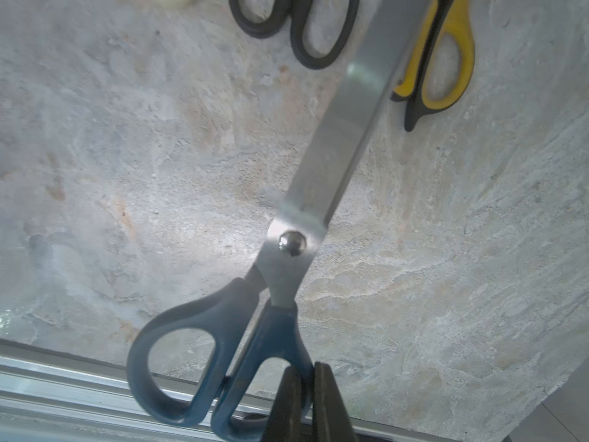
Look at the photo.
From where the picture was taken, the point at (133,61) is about 16 cm away.
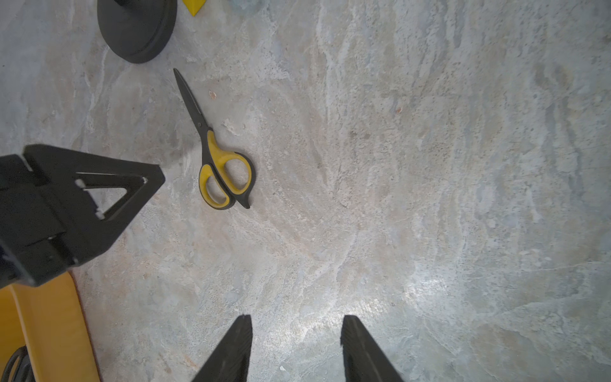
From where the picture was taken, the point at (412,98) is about 19 cm away.
